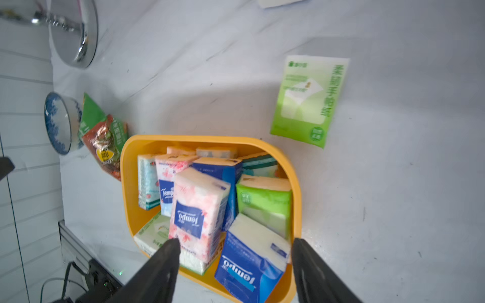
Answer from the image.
Operator question: how far should I jog the arm left/right and up/down to center on the green packet near (314, 77)? Tell me briefly.
I'd say 6.8cm to the right and 7.5cm up.
What's the along-axis gap between the gripper tips and the green packet near (314, 77)? Tell me briefly.
Looks like 10.1cm.
